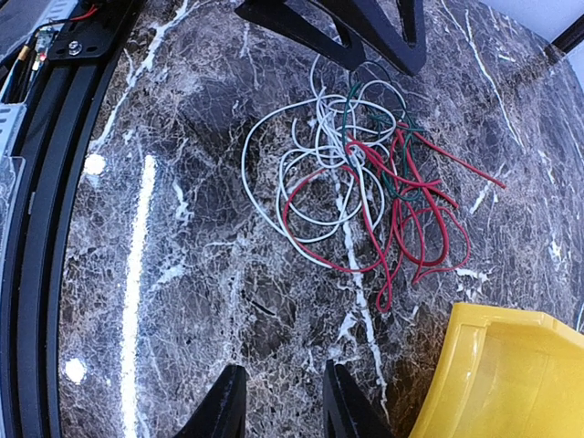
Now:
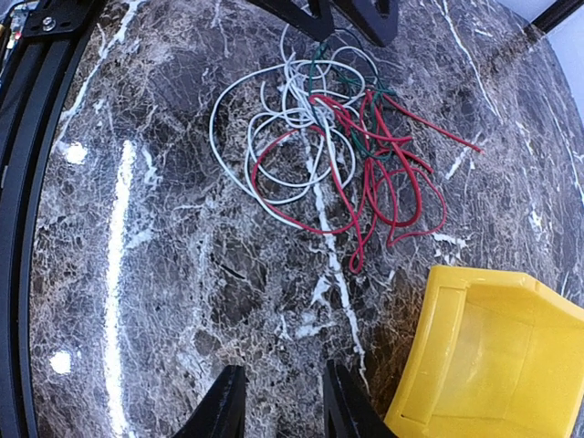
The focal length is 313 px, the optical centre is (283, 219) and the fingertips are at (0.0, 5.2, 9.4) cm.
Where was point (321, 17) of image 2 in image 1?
[351, 45]
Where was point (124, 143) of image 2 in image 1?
[155, 176]
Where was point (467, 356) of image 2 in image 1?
[485, 387]
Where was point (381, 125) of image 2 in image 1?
[410, 163]
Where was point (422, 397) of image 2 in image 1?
[441, 425]
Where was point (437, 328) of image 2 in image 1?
[458, 362]
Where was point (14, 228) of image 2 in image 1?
[42, 255]
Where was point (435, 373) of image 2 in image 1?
[455, 403]
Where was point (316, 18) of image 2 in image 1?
[346, 47]
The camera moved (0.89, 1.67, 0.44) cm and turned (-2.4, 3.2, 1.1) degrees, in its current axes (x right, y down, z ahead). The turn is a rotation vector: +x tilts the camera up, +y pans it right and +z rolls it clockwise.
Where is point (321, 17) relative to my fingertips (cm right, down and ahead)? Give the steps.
In image 1: (351, 45)
Lens distortion: too large to triangulate
Depth by eye ≈ 15.8 cm
Right of the camera ≈ 2.2 cm
Down from the camera ≈ -12.0 cm
Offset = (right, down, depth) - fingertips = (2.2, -12.0, 15.8) - (0.0, 5.2, 9.4) = (2.2, -17.2, 6.4) cm
If I closed now, would that point be between the fingertips? no
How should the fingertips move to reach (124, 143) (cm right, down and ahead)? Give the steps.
In image 1: (155, 176)
Lens distortion: too large to triangulate
Depth by eye ≈ 19.5 cm
Right of the camera ≈ -11.1 cm
Down from the camera ≈ -5.3 cm
Offset = (right, down, depth) - fingertips = (-11.1, -5.3, 19.5) - (0.0, 5.2, 9.4) = (-11.1, -10.5, 10.1) cm
If I closed now, would that point be between the fingertips? no
